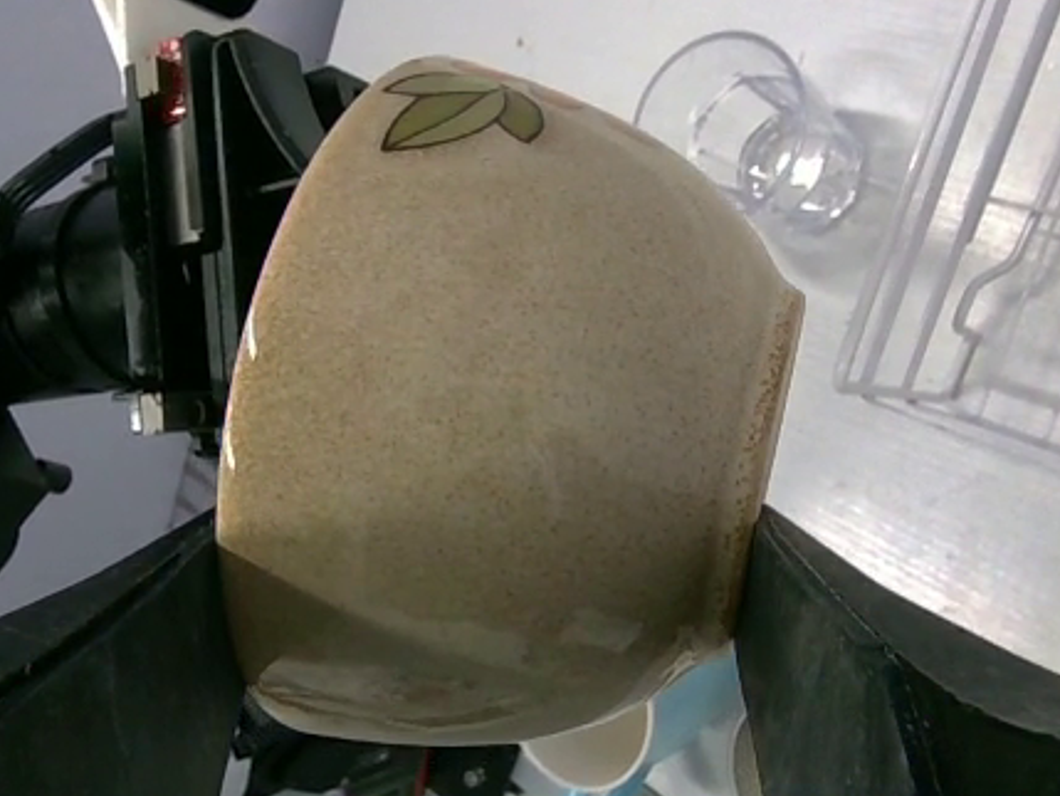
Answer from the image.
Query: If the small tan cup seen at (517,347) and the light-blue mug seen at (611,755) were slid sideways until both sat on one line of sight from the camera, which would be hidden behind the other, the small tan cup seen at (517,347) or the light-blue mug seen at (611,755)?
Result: The light-blue mug
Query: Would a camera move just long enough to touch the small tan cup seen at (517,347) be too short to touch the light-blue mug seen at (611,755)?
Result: Yes
